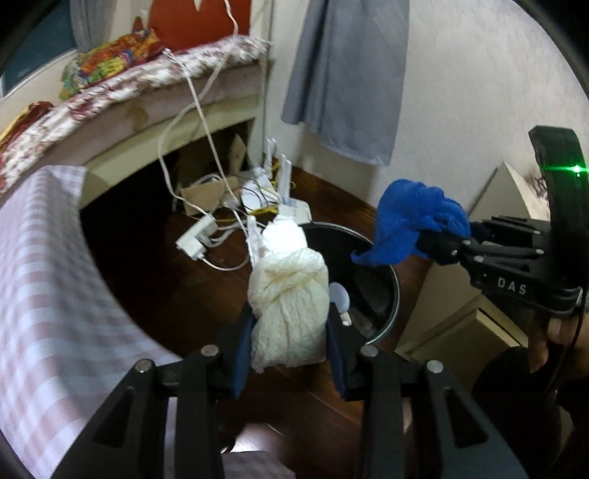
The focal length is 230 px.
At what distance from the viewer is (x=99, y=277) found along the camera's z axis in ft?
0.696

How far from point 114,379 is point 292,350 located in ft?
0.416

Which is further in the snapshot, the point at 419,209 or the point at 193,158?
the point at 193,158

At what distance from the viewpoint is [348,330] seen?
0.298 ft

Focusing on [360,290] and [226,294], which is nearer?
[360,290]

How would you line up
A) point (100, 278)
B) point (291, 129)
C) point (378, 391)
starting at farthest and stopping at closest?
point (291, 129) → point (100, 278) → point (378, 391)

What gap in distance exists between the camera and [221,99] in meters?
0.540

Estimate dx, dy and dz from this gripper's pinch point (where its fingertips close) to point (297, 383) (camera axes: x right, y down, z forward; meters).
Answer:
(0.022, 0.265, 0.321)

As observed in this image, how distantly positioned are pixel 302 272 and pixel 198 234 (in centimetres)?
57.6

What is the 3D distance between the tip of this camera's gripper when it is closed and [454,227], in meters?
0.138

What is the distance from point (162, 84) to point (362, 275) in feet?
2.070

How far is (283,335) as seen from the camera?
0.099 m

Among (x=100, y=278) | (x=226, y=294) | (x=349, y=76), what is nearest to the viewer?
(x=100, y=278)

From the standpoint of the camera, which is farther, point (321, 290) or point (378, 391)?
point (321, 290)

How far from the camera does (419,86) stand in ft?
1.248

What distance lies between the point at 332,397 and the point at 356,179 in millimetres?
648

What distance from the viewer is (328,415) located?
40.6 cm

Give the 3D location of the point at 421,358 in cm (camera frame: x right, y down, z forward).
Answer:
(31.7, 25.3, 42.4)

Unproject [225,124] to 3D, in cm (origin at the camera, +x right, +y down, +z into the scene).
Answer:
(-20.0, -41.1, 63.1)

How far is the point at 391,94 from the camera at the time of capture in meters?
0.331

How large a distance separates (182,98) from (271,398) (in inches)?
29.63

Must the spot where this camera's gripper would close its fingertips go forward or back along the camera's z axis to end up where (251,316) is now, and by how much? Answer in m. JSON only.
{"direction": "back", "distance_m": 0.028}

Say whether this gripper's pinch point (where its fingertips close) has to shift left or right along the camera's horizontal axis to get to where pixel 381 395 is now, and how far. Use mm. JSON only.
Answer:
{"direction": "right", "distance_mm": 27}

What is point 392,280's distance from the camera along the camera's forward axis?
349 millimetres

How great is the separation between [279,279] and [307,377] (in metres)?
0.450

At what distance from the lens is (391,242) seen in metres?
0.167

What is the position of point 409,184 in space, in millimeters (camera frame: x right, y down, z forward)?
(112, -62, 180)
